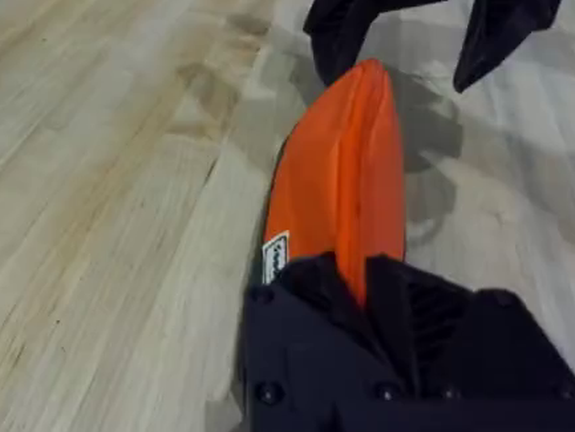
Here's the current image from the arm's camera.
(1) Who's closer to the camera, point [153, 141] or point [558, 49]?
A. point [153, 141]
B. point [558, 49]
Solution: A
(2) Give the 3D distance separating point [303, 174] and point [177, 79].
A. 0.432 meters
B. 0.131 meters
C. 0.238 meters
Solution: C
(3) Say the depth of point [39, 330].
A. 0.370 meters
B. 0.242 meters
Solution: B
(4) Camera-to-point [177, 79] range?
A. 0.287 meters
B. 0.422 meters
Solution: B
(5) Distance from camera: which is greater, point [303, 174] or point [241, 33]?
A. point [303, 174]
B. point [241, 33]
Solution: B
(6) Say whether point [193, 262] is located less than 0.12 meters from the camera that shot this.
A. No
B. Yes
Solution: A
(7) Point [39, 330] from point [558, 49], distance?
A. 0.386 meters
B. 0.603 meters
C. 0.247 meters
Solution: B
